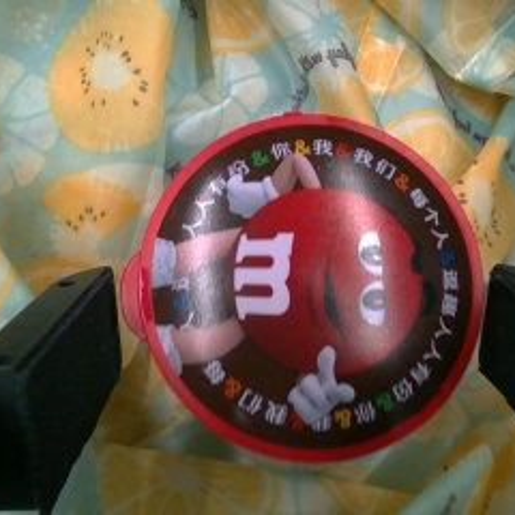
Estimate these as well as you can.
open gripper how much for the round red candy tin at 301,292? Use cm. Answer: 6.0
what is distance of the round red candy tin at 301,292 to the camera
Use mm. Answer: 81
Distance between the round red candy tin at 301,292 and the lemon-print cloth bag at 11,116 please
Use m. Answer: 0.113
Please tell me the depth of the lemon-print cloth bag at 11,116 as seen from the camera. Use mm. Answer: 141
